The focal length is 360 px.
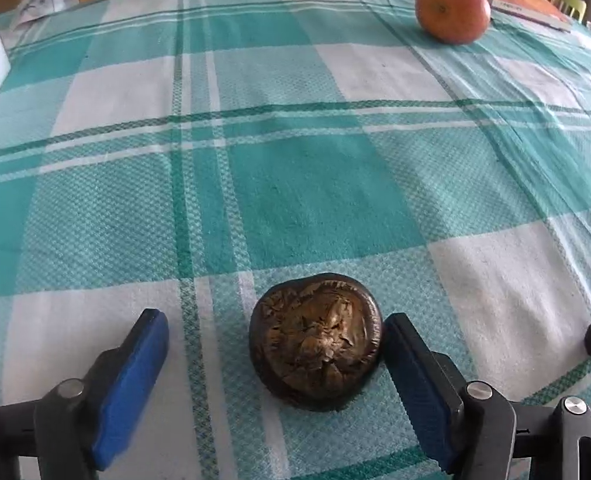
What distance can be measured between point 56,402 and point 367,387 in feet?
0.308

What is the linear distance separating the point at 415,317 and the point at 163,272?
96mm

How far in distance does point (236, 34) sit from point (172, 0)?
121 millimetres

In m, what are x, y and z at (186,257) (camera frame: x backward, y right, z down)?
(-0.134, -0.042, 0.007)

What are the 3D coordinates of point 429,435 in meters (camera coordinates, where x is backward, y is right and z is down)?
(-0.074, 0.033, 0.048)

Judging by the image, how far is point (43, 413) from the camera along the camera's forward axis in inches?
2.27

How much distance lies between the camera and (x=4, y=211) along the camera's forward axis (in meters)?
0.137

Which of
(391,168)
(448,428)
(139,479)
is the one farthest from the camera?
(391,168)

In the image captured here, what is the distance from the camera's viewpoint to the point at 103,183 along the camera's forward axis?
0.500 ft

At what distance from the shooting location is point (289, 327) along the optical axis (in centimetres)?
10.1

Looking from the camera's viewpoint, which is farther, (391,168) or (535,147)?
(535,147)

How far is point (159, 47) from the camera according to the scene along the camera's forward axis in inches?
8.90

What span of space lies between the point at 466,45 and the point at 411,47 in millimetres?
72

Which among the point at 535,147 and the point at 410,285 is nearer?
the point at 410,285

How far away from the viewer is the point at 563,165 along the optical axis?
0.191 m

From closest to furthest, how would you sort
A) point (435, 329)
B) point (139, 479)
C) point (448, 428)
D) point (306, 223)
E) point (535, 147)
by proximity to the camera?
point (448, 428) → point (139, 479) → point (435, 329) → point (306, 223) → point (535, 147)

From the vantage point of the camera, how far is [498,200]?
166 millimetres

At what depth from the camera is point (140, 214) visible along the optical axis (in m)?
0.144

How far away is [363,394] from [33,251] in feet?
0.480

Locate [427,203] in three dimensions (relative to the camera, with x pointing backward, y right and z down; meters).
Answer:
(-0.159, 0.061, -0.016)

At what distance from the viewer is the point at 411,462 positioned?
100mm

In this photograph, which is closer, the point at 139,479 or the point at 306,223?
the point at 139,479

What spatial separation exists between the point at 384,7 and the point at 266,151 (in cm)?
25.7
